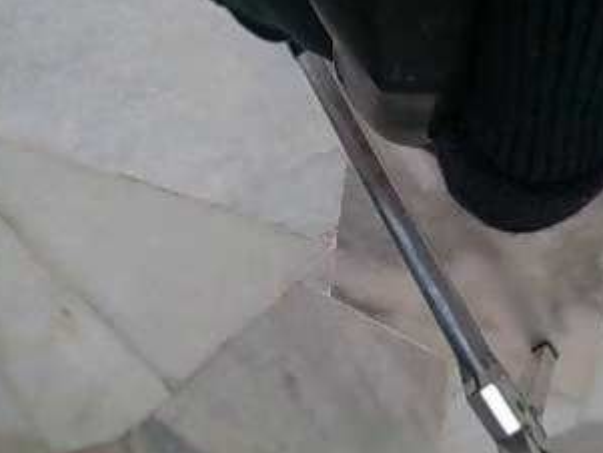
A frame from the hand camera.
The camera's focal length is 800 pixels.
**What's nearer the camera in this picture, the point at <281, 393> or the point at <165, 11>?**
point at <165, 11>

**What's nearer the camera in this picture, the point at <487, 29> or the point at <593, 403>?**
point at <487, 29>

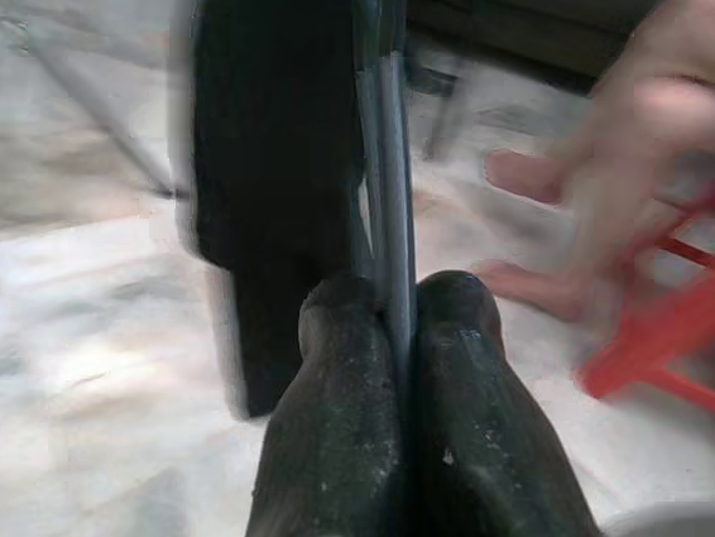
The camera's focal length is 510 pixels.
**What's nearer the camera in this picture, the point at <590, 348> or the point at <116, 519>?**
point at <116, 519>

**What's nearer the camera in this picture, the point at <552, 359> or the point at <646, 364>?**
point at <646, 364>

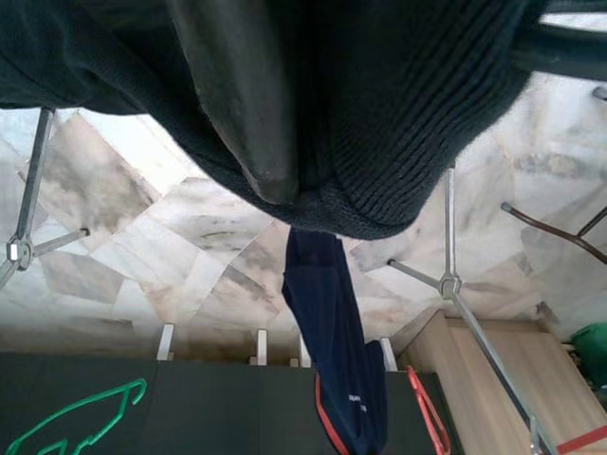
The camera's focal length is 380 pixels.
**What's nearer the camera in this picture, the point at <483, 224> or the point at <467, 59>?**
point at <467, 59>

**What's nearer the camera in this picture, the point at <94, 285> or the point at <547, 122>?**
point at <547, 122>

